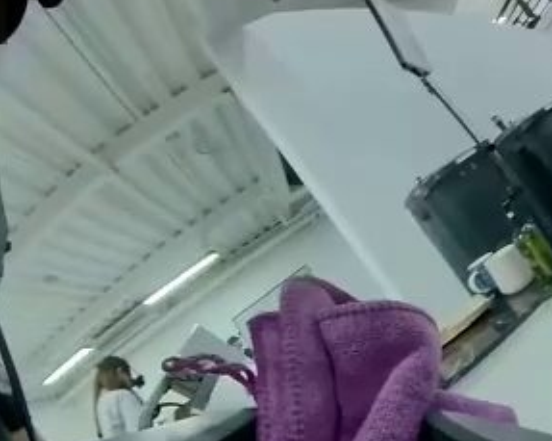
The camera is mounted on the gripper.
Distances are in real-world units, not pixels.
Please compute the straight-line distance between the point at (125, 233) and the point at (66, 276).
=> 2.6ft
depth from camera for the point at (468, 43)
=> 7.9ft
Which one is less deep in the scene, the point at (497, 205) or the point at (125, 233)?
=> The point at (497, 205)
